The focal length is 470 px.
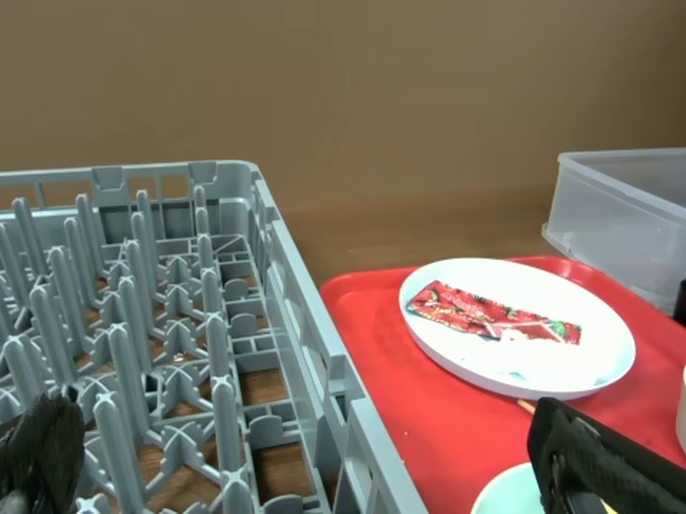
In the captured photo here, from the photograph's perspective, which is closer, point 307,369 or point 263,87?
point 307,369

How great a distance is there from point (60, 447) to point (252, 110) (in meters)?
0.53

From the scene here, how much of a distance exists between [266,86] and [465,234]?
30.5 cm

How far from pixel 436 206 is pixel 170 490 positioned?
0.51 m

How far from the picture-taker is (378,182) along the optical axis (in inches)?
26.37

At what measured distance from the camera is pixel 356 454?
0.676 ft

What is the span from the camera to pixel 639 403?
35.1 centimetres

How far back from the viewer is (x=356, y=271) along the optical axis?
1.628 feet

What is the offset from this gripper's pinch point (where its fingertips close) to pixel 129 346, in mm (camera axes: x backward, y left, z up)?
(-152, 110, -15)

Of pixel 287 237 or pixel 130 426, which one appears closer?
pixel 130 426

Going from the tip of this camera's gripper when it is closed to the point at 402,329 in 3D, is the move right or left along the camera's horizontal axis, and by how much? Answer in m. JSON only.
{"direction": "right", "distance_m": 0.059}

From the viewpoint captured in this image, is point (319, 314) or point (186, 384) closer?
point (319, 314)

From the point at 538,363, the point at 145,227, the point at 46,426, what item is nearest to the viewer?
the point at 46,426

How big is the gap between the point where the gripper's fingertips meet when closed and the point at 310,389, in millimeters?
174

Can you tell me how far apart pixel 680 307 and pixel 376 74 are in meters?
0.41

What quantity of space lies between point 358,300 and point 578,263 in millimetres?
243

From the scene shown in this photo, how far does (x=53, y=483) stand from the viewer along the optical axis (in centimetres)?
8.1

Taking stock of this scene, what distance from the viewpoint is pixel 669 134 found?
794 mm

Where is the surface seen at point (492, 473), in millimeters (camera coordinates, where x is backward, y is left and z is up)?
(-288, -90, -132)

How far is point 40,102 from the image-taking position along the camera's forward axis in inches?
19.29

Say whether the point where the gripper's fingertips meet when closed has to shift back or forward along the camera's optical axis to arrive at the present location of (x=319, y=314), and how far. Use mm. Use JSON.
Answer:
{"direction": "forward", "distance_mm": 159}

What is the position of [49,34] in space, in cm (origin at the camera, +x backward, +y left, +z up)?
(-46.4, 31.1, 23.6)

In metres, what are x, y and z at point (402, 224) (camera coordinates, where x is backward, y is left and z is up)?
(-0.605, -0.075, 0.041)

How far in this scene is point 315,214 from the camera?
61.7cm

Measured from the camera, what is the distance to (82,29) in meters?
0.47

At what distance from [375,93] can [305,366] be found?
0.43 meters

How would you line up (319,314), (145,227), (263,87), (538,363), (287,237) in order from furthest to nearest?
(263,87), (145,227), (538,363), (287,237), (319,314)
